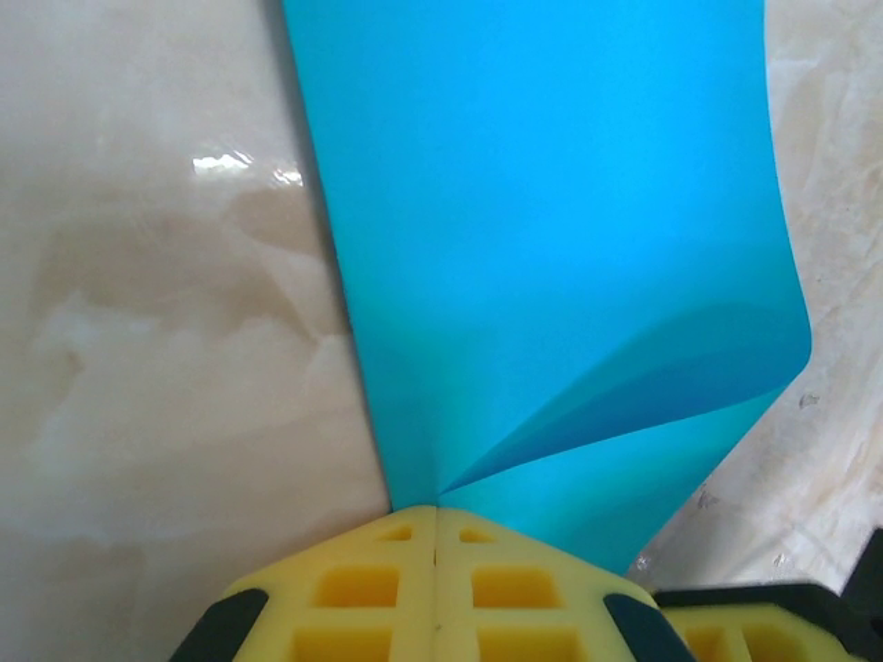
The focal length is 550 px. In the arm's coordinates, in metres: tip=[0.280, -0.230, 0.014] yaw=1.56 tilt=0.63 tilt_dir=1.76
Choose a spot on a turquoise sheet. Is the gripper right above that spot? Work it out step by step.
Turquoise sheet: at (574, 299)
Spot straight below the gripper: (426, 523)
Error right in the picture: about 0.031 m
Error up in the picture: about 0.037 m
Picture right, in the arm's axes = (cos(yaw), sin(yaw)) = (cos(1.56), sin(1.56)) = (0.011, 1.000)
Picture up, in the arm's axes = (-sin(yaw), cos(yaw)) = (-1.000, 0.011)
Move = error right * picture right + error up * picture up = 0.031 * (0.011, 1.000) + 0.037 * (-1.000, 0.011) = (-0.037, 0.031) m
Goal = tip + move = (0.280, -0.230) + (-0.037, 0.031) = (0.243, -0.199) m
Length of the move = sqrt((-0.037)^2 + 0.031^2) = 0.048 m
Lined up (within 0.02 m)? 0.048 >= 0.02, so no
